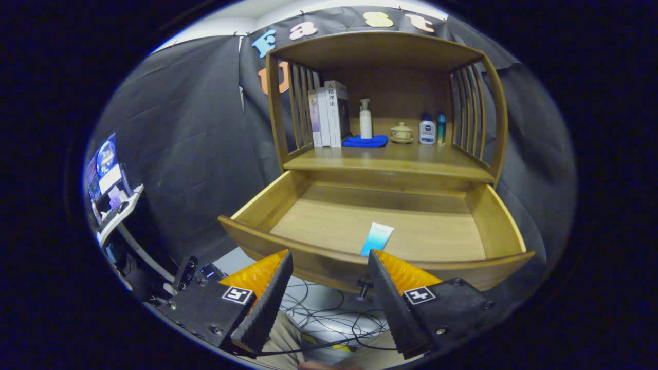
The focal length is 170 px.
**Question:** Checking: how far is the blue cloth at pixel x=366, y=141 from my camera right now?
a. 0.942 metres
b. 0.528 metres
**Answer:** b. 0.528 metres

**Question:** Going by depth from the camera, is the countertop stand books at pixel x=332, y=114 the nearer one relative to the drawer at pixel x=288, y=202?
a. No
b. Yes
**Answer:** a. No

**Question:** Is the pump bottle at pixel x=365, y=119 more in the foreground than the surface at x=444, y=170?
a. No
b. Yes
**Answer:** a. No

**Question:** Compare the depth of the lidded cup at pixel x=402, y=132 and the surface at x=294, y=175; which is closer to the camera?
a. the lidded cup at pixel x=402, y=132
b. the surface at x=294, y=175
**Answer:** b. the surface at x=294, y=175

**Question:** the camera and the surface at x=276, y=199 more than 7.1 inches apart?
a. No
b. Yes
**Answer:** b. Yes

